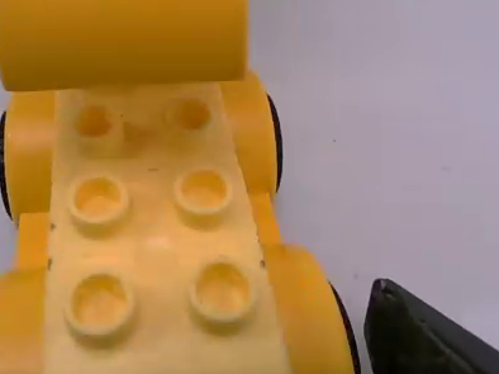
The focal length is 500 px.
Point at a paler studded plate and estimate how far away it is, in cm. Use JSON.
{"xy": [160, 364], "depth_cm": 5.7}
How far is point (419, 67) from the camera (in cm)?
16.5
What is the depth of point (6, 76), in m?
0.065
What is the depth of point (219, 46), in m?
0.063
